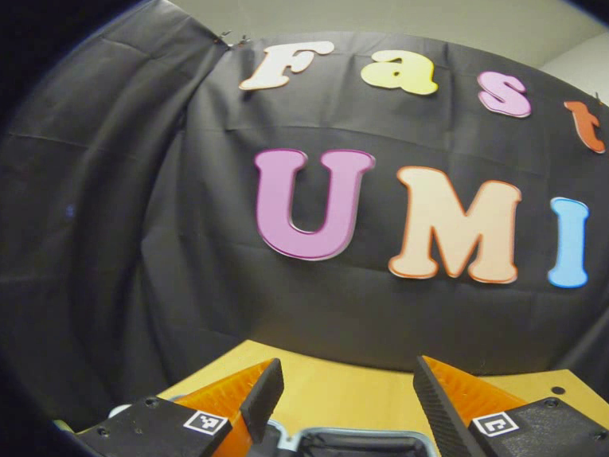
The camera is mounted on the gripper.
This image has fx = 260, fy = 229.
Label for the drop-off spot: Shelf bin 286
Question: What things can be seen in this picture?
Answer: Colourful letters on a black backdrop, a light wooden surface, two gripper fingers with black-and-white markers, and a clear-looking, rounded object at the bottom edge.

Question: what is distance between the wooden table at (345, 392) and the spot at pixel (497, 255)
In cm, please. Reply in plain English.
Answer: Around 52.1 centimeters.

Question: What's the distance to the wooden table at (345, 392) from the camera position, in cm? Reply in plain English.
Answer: 45.5 centimeters, roughly.

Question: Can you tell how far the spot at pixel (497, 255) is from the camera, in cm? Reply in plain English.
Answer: Roughly 48.4 centimeters from the viewpoint.

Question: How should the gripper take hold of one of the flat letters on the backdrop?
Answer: Grip it gently by its edges and ease it away slowly so neither the letter nor the sheet behind it gets damaged.

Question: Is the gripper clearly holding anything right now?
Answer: No, its fingers are apart and nothing is clearly held between them.

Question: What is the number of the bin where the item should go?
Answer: Bin 286

